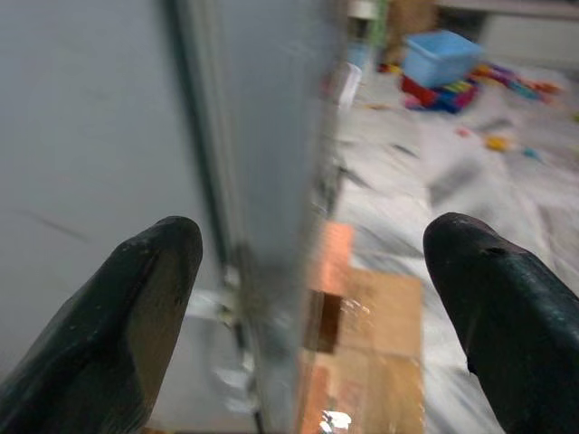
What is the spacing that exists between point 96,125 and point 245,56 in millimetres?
68

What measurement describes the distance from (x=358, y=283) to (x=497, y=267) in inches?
36.72

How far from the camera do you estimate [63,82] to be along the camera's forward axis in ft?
0.42

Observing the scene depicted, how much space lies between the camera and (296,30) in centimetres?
11.1

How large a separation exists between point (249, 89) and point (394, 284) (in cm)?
93.4

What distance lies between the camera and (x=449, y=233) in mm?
92

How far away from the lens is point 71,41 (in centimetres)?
11.7

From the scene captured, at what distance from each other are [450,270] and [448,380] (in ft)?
2.94

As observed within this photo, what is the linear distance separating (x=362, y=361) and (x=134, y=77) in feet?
2.80

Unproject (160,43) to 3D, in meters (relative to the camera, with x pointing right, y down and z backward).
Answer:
(-0.042, -0.055, -0.115)

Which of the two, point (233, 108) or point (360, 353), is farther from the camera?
point (360, 353)

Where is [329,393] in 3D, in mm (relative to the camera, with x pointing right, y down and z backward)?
(82, 387, -808)

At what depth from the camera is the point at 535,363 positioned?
61 millimetres

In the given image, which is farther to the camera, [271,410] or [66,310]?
[271,410]

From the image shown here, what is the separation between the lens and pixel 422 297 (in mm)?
965

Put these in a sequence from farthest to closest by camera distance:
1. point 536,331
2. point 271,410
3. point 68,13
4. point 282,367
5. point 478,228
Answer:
point 271,410, point 282,367, point 68,13, point 478,228, point 536,331

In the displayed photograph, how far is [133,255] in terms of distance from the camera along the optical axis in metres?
0.07

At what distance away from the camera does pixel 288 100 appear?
0.415 feet

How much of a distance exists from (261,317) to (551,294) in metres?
0.20

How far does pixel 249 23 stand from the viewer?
105 mm

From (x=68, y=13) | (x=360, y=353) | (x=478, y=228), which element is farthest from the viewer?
(x=360, y=353)

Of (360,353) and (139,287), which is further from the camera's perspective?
(360,353)

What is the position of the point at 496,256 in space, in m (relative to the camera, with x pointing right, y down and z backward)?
(0.040, 0.008, -0.072)
